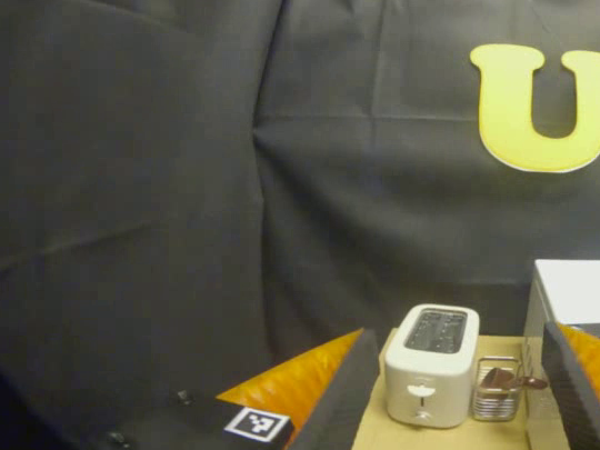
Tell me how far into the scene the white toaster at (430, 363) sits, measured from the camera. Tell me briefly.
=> Somewhere near 439 millimeters.
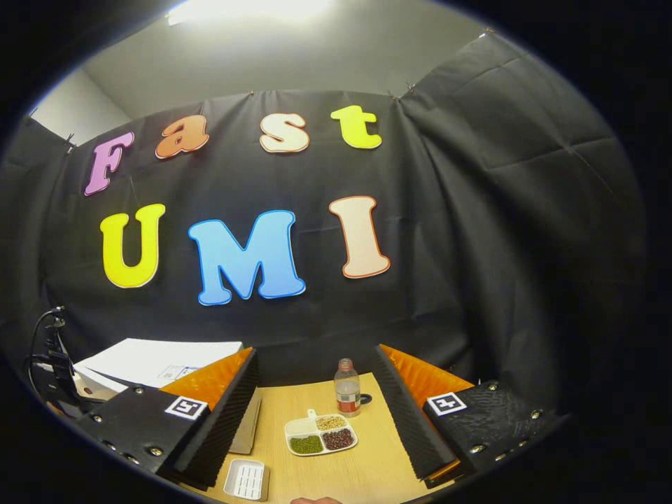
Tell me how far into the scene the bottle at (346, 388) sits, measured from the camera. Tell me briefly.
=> Somewhere near 422 millimeters.
